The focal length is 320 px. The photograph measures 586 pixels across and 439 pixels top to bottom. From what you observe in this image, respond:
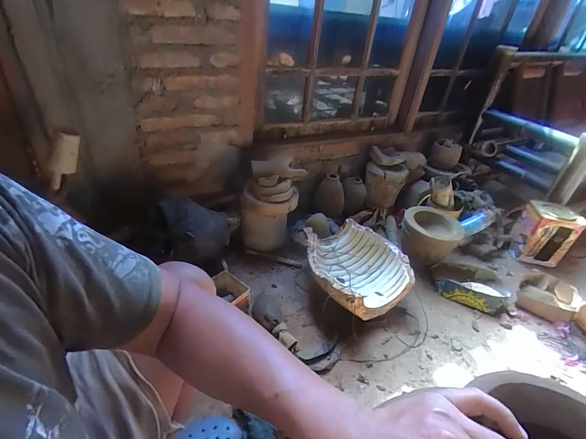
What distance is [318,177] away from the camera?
52.79 inches

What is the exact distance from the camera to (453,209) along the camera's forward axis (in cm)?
132.4

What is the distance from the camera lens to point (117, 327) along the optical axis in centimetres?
29.0

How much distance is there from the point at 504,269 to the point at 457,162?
0.539 m

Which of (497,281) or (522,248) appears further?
(522,248)

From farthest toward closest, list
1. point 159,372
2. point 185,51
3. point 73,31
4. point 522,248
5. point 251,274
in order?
point 522,248 > point 251,274 > point 185,51 > point 73,31 > point 159,372

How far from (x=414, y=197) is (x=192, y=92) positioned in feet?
3.331

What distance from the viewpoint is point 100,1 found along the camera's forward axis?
763 millimetres

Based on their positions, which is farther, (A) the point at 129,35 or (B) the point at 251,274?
(B) the point at 251,274

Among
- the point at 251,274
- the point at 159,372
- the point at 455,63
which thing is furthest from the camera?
the point at 455,63

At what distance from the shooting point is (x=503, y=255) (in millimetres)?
1331

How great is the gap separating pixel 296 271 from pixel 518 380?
920 millimetres

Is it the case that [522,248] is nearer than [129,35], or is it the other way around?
[129,35]

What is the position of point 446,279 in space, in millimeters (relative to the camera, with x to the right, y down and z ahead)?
(539, 209, 1133)

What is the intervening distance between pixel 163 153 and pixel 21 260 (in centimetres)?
92.1

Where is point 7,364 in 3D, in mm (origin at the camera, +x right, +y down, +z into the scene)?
(-175, 89, 198)

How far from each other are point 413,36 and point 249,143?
2.479 ft

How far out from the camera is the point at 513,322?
1066mm

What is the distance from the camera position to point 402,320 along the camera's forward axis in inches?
39.73

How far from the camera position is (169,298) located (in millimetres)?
339

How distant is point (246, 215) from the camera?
3.777ft

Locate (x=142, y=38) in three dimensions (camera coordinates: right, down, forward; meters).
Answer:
(-0.414, -0.501, 0.891)

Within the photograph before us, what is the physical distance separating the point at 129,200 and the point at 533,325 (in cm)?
132.5
